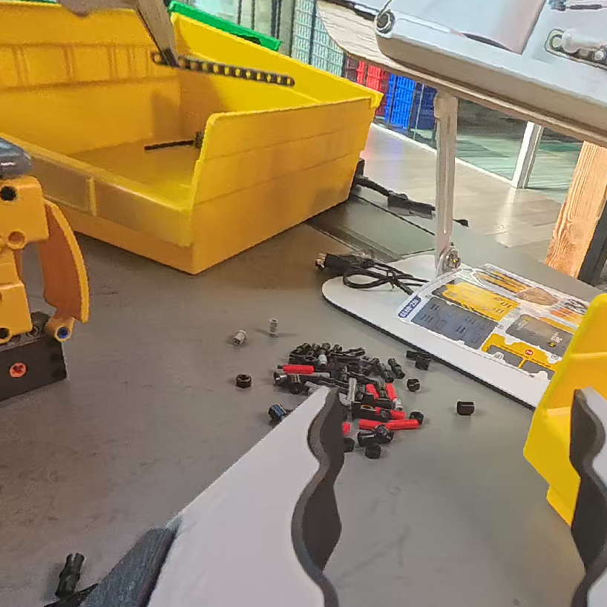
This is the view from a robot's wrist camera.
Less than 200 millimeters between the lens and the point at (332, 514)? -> Yes
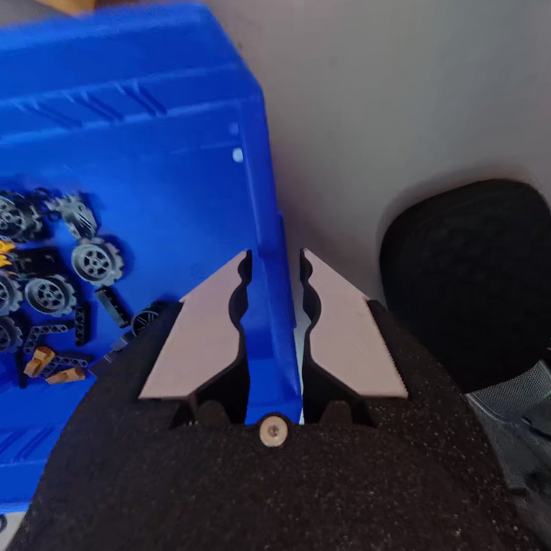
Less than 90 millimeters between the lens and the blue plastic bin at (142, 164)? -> No
